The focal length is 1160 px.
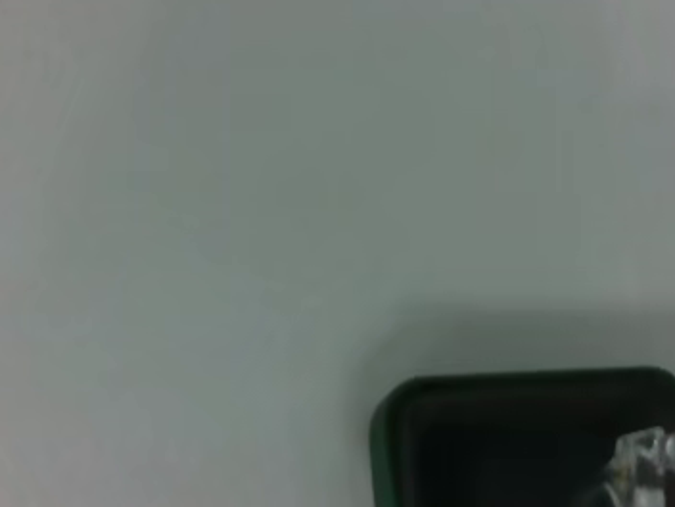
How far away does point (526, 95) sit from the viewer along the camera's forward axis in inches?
10.79

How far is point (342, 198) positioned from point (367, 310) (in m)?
0.026

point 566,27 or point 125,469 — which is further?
point 566,27

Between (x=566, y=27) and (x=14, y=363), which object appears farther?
(x=566, y=27)

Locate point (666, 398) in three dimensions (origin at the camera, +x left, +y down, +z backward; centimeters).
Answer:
(-6.9, 3.0, -24.2)

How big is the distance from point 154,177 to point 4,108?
3.4cm

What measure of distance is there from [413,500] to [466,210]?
70 millimetres

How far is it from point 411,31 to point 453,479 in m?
0.107

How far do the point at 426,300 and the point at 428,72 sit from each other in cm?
5.6

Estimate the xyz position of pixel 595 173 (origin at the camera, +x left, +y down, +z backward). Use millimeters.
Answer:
(-60, -19, -271)

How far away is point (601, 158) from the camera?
27.3 centimetres

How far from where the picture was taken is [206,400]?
235 mm

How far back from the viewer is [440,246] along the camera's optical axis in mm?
257

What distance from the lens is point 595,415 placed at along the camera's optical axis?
9.33 inches

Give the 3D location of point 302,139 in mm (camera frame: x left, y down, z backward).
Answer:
(8, -25, -259)

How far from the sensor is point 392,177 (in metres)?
0.260

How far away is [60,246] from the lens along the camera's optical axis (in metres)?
0.240

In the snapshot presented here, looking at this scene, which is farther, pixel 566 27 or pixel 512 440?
pixel 566 27

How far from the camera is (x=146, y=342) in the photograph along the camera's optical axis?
0.777 feet

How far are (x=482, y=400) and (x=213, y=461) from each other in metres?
0.055

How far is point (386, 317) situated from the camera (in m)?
0.249
